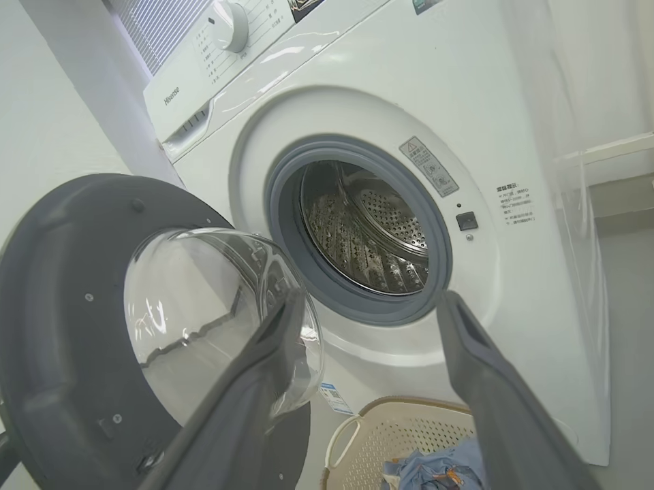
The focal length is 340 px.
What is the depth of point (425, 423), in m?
0.591
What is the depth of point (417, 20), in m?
0.288
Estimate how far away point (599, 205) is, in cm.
97.0
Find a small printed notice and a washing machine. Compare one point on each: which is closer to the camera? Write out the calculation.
Small printed notice: at (516, 201), depth ≈ 33.0 cm
Washing machine: at (362, 118), depth ≈ 38.2 cm
Depths: 33.0 < 38.2
Closer to the camera: small printed notice
